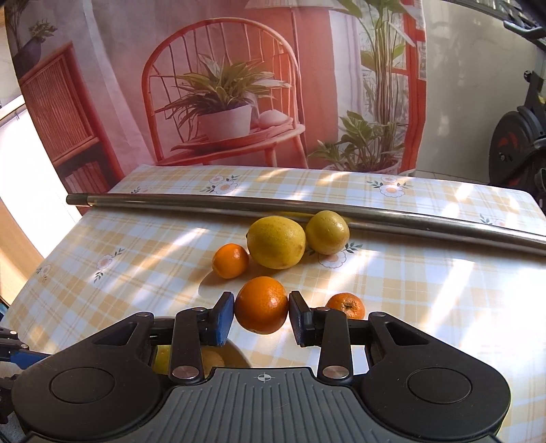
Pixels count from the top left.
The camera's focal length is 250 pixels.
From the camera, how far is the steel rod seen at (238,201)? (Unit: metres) The camera is 0.339 m from the steel rod seen at (238,201).
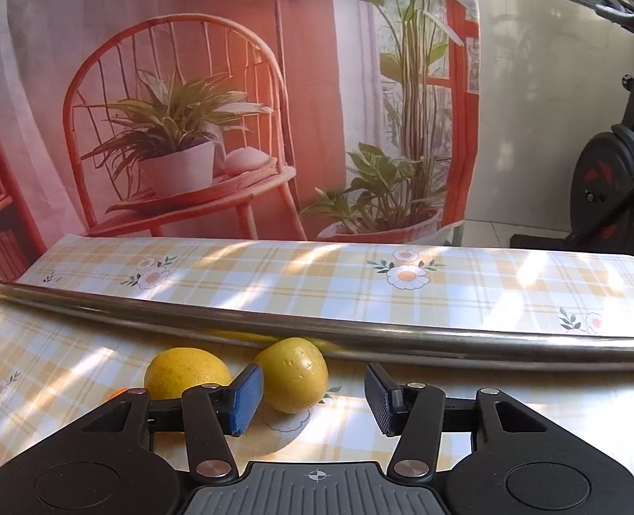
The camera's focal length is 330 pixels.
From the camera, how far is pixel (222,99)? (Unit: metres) The camera is 0.532 m from pixel (222,99).
